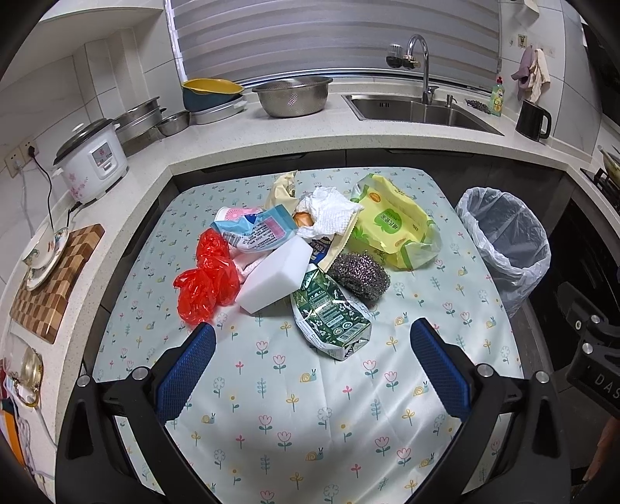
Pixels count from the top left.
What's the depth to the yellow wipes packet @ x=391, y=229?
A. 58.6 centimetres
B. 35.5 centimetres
B
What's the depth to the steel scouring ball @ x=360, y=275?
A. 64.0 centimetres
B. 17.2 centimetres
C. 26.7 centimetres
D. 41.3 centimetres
C
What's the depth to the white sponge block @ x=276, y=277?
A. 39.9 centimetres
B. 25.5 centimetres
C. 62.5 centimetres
B
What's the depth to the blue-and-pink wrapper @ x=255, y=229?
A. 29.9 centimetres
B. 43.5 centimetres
A
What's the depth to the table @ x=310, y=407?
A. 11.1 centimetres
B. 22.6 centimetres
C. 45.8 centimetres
B
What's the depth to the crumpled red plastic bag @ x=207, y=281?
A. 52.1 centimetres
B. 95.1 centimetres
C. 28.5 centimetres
C
